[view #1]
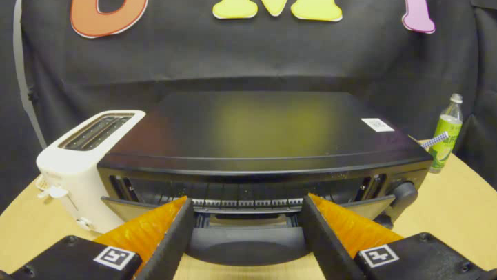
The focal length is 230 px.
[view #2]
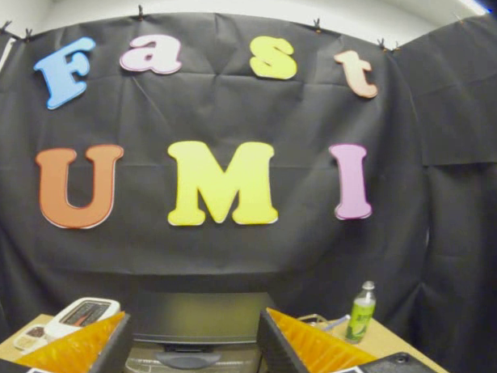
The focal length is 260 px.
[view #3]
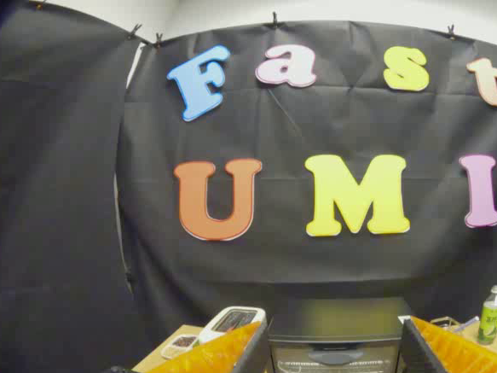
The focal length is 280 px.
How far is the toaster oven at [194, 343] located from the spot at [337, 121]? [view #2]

About 96.2 cm.

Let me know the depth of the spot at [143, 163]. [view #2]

About 80.1 cm.

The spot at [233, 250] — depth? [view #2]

About 79.1 cm.

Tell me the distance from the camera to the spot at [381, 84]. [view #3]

About 93.7 cm.

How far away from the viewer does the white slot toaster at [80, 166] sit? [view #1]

About 20.6 cm.

